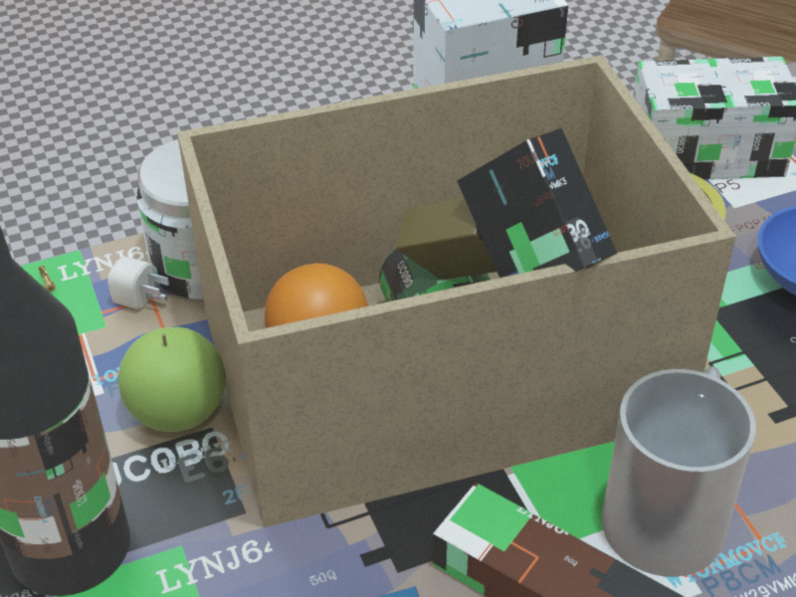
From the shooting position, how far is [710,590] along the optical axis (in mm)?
783

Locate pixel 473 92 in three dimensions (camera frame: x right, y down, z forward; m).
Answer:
(0.051, -0.141, 0.877)

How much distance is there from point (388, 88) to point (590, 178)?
1.863 m

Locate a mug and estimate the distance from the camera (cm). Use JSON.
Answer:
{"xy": [669, 497], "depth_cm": 73.7}

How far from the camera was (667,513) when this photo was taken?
747 millimetres

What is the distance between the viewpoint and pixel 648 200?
0.854 m

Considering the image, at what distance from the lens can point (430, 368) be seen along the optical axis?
76.0cm

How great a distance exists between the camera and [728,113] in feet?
3.340

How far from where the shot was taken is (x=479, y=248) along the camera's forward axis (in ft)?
2.656

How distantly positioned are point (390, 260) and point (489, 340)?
16.7 cm

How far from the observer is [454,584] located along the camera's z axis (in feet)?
2.583

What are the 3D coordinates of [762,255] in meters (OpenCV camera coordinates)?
(0.271, -0.032, 0.952)

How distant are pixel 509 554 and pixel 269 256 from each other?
292mm

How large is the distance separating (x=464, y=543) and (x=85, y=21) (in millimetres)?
2458

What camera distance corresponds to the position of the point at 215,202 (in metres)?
0.877

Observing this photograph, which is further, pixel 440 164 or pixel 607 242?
pixel 440 164

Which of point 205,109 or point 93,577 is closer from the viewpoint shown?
point 93,577

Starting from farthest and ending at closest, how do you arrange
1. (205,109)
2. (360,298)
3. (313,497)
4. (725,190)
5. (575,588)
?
(205,109) → (725,190) → (360,298) → (313,497) → (575,588)
